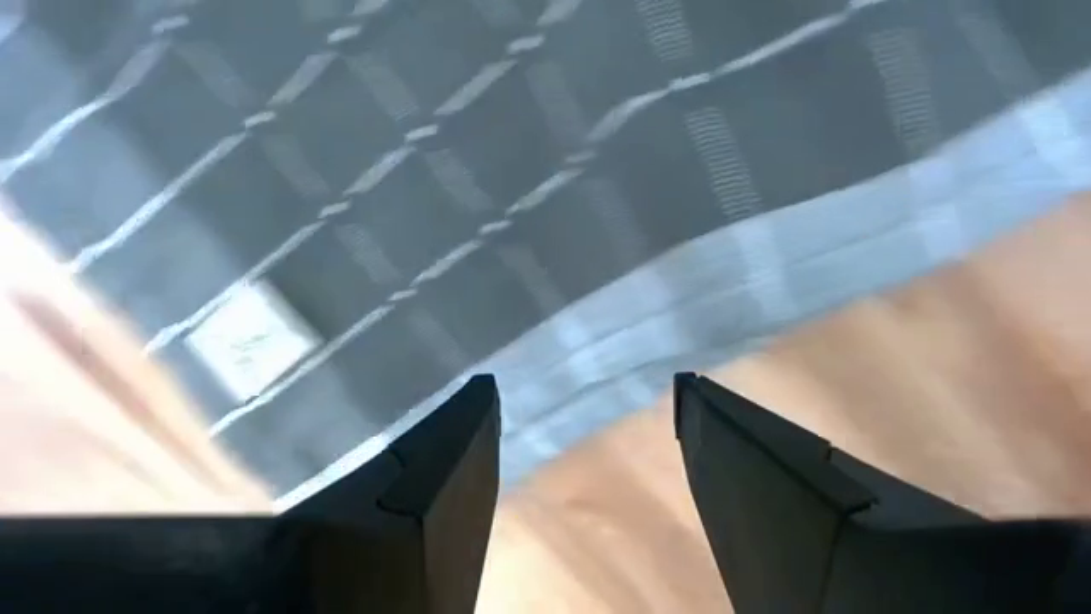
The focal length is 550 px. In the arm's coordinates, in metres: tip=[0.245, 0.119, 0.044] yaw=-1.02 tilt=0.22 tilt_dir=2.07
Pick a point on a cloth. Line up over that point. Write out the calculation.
Cloth: at (548, 190)
Where the gripper would land: (621, 314)
Offset right in the image ≈ -0.021 m
Offset up in the image ≈ 0.034 m
Image right, in the arm's axes = (cos(yaw), sin(yaw)) = (cos(-1.02), sin(-1.02)) = (0.523, -0.852)
Image up, in the arm's axes = (-sin(yaw), cos(yaw)) = (0.852, 0.523)
Move = offset right × image right + offset up × image up = -0.021 × (0.523, -0.852) + 0.034 × (0.852, 0.523) = (0.018, 0.036) m
New position = tip + move = (0.245, 0.119) + (0.018, 0.036) = (0.263, 0.155) m
Distance to move = √(0.018² + 0.036²) = 0.040 m
Lined up before moving (within 0.02 m)? 0.040 ≥ 0.02, so no
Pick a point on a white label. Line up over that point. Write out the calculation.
White label: at (251, 340)
Where the gripper would land: (621, 314)
Offset right in the image ≈ -0.117 m
Offset up in the image ≈ -0.016 m
Image right, in the arm's axes = (cos(yaw), sin(yaw)) = (cos(-1.02), sin(-1.02)) = (0.523, -0.852)
Image up, in the arm's axes = (-sin(yaw), cos(yaw)) = (0.852, 0.523)
Move = offset right × image right + offset up × image up = -0.117 × (0.523, -0.852) + (-0.016) × (0.852, 0.523) = (-0.075, 0.091) m
New position = tip + move = (0.245, 0.119) + (-0.075, 0.091) = (0.170, 0.210) m
Distance to move = √((-0.075)² + 0.091²) = 0.118 m
Lined up before moving (within 0.02 m)? 0.118 ≥ 0.02, so no
